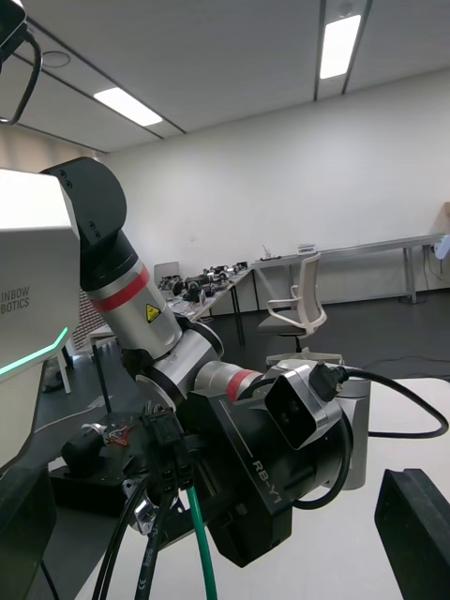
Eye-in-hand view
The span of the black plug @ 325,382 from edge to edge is 0.021 m.
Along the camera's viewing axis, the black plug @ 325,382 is 0.225 m out.
